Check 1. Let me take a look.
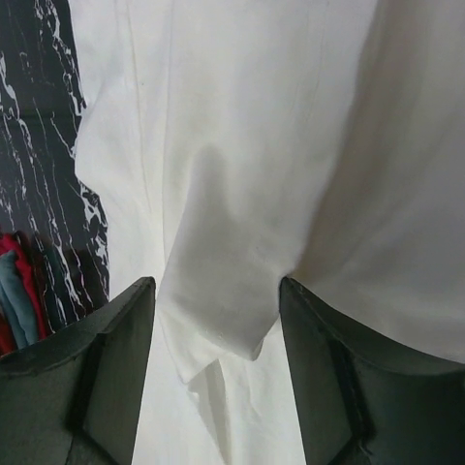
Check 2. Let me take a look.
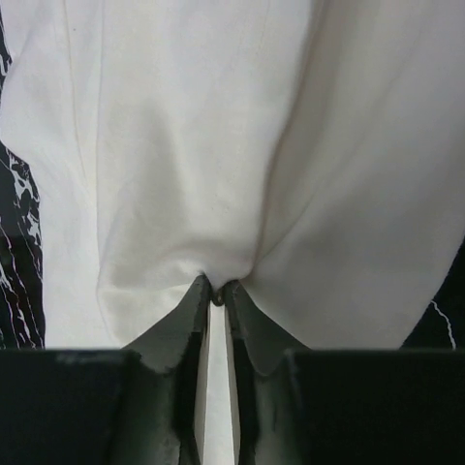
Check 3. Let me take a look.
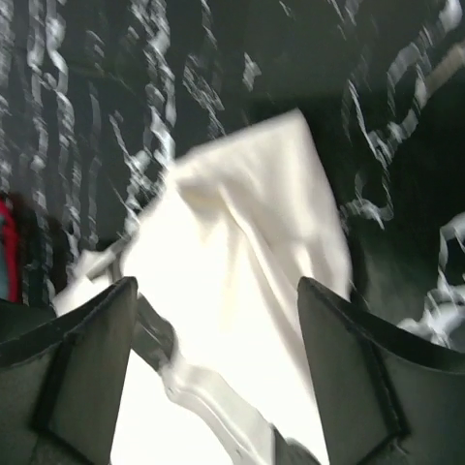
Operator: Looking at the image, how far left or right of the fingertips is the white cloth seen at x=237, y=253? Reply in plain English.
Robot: The side-to-side move that centers the gripper on the white cloth seen at x=237, y=253 is 1.1 cm to the right.
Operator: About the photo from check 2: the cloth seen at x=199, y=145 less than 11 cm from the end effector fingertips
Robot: Yes.
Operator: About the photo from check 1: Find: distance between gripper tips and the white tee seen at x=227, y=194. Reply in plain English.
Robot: The gap from the gripper tips to the white tee seen at x=227, y=194 is around 3.8 cm.
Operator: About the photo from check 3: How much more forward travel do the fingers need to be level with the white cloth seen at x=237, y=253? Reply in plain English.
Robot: The white cloth seen at x=237, y=253 lies ahead of the gripper tips, along the gripper axis, by 4.3 cm.
